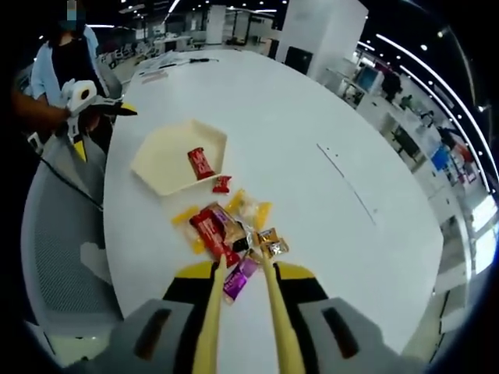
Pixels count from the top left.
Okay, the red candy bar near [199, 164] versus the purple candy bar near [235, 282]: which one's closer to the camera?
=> The purple candy bar
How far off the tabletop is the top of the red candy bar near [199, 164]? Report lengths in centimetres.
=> 2.0 cm
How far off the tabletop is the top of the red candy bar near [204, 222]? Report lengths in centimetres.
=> 3.0 cm
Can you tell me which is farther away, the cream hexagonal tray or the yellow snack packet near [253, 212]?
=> The cream hexagonal tray
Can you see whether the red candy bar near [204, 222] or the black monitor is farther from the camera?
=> The black monitor
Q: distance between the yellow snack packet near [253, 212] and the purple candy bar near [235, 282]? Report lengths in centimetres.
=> 12.0 cm
